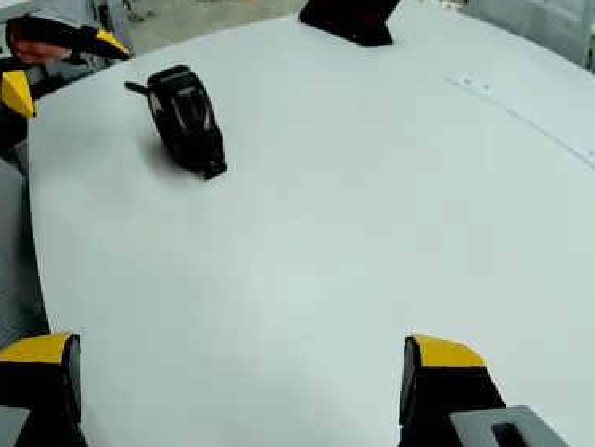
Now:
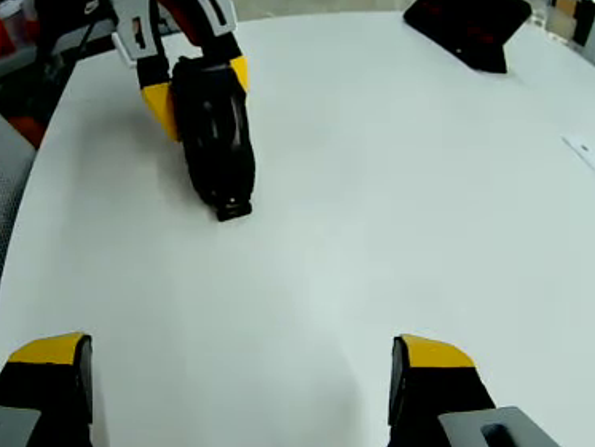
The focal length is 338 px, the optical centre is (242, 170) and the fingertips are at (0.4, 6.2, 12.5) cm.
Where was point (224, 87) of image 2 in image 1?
[188, 84]
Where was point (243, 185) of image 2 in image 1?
[218, 152]
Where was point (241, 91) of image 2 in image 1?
[202, 85]
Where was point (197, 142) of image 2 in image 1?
[180, 127]
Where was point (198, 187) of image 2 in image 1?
[183, 163]
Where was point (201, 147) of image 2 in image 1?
[185, 129]
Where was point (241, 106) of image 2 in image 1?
[205, 96]
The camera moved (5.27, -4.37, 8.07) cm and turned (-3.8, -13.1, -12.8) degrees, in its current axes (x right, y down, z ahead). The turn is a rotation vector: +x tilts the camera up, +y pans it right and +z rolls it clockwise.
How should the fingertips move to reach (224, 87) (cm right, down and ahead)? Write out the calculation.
In image 1: (188, 84)
Lens distortion: small
With the camera's turn undone = (188, 84) rotated by (3.8, 13.1, 12.8) degrees = (288, 59)
Parallax in x = 288 - 224 = 64 px
Pixels from centre = 288 - 242 = 46 px
Depth = (focal length × move right - pixels from centre × move ahead) / parallax = (338 × 5.27 - 46 × 8.07) / 64 = (1781.26 - 371.22) / 64 = 1410.04 / 64 = 22.0 cm
Right of the camera = (x - centre x) × depth / focal length = (224 - 242) × 22.0 / 338 = -1.2 cm
Down from the camera = (y - centre y) × depth / focal length = (87 - 170) × 22.0 / 338 = -5.4 cm
Offset = (right, down, depth) - fingertips = (-1.2, -5.4, 22.0) - (0.4, 6.2, 12.5) = (-1.6, -11.6, 9.5) cm
Would closing now pinch that exact spot? no
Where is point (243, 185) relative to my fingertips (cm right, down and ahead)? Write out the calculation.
In image 1: (218, 152)
Lens distortion: small
With the camera's turn undone = (218, 152) rotated by (3.8, 13.1, 12.8) degrees = (302, 133)
Parallax in x = 302 - 243 = 59 px
Pixels from centre = 302 - 242 = 60 px
Depth = (focal length × move right - pixels from centre × move ahead) / parallax = (338 × 5.27 - 60 × 8.07) / 59 = (1781.26 - 484.2) / 59 = 1297.06 / 59 = 22.0 cm
Right of the camera = (x - centre x) × depth / focal length = (243 - 242) × 22.0 / 338 = 0.1 cm
Down from the camera = (y - centre y) × depth / focal length = (185 - 170) × 22.0 / 338 = 1.0 cm
Offset = (right, down, depth) - fingertips = (0.1, 1.0, 22.0) - (0.4, 6.2, 12.5) = (-0.3, -5.2, 9.5) cm
Would closing now pinch that exact spot? no
